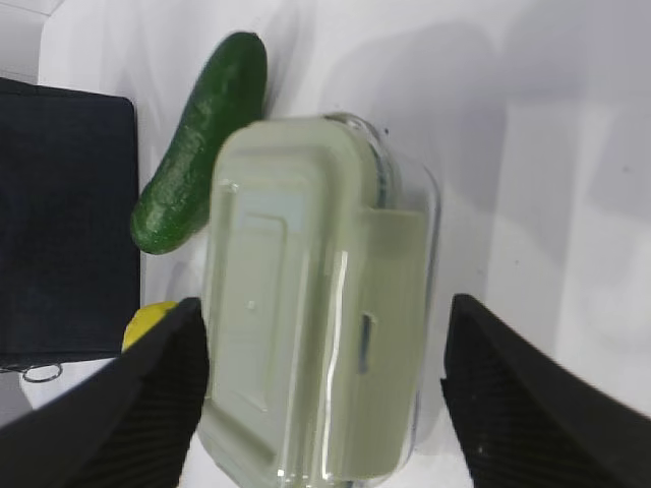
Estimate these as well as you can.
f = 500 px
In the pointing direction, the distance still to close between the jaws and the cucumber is 0.181 meters.
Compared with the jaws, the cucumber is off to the left.
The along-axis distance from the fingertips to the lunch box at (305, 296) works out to 0.042 meters.
